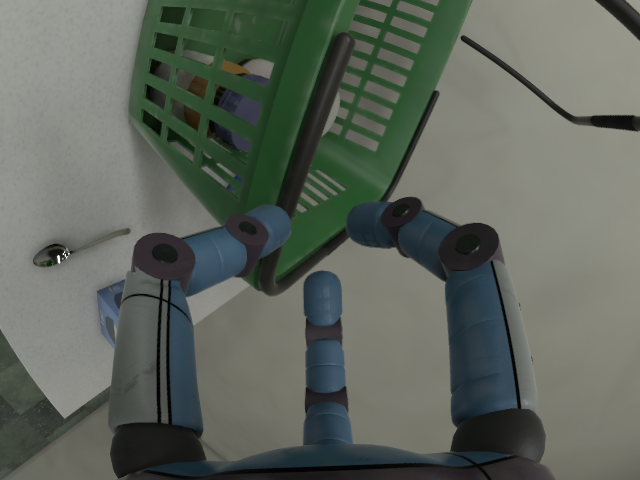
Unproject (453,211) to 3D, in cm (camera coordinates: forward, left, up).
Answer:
(55.2, -25.2, 5.4)

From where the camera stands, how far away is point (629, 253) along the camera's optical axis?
0.387m

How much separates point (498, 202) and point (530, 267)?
146 mm

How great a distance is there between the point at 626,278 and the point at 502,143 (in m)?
0.381

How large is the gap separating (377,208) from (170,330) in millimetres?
83

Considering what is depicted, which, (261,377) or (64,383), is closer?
(64,383)

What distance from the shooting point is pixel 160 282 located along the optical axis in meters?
0.069

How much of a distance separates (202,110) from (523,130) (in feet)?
1.658

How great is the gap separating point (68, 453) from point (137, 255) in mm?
2636

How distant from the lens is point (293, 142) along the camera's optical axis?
14.0 cm

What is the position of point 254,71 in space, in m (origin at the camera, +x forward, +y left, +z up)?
(0.334, 0.079, 0.203)

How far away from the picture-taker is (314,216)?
303 mm

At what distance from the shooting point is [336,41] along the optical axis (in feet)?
0.370

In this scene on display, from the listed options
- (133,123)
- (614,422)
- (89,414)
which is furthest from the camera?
(89,414)

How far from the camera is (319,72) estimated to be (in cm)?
12.2

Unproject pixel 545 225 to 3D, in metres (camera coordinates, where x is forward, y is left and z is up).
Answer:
(0.469, -0.413, 0.027)

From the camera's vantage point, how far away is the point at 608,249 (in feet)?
1.349

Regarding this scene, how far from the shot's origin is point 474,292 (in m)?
0.064

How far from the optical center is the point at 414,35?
0.319 meters

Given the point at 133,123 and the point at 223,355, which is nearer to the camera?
the point at 133,123

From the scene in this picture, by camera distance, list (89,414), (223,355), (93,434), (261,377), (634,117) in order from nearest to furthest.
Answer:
1. (634,117)
2. (261,377)
3. (223,355)
4. (93,434)
5. (89,414)

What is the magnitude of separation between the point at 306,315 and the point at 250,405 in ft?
4.327

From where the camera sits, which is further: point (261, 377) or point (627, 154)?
point (261, 377)
